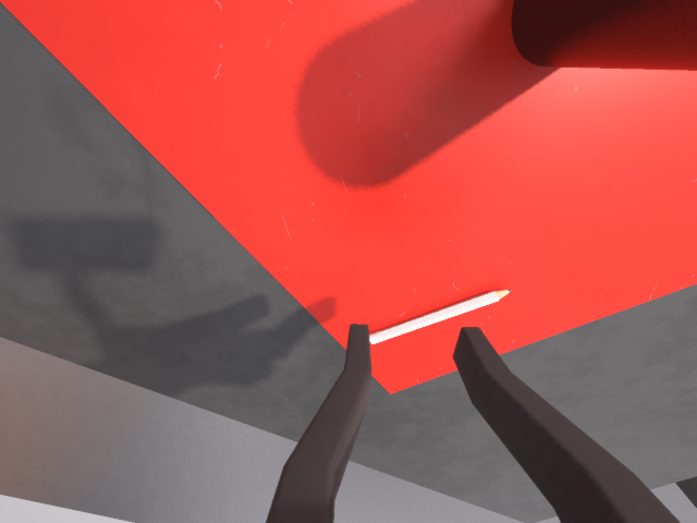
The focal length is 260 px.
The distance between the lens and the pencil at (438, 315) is 0.21 metres.
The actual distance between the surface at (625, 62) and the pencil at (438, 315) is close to 0.16 metres.
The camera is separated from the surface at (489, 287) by 0.20 metres.
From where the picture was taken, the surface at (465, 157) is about 0.15 metres away.
